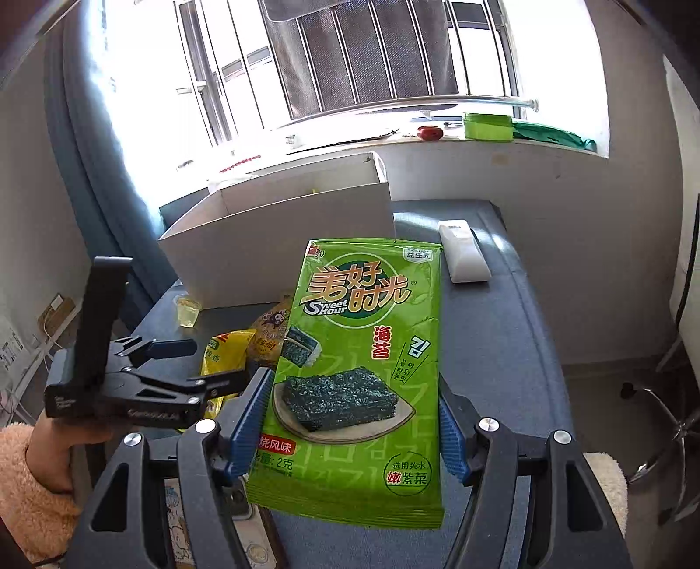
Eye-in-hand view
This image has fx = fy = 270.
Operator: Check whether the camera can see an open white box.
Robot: yes
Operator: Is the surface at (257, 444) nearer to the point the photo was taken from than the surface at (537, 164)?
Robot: yes
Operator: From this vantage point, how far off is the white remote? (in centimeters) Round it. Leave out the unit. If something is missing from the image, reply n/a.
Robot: 27
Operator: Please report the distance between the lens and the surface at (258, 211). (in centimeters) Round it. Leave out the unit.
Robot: 24
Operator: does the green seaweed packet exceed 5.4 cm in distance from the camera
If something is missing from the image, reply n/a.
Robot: yes
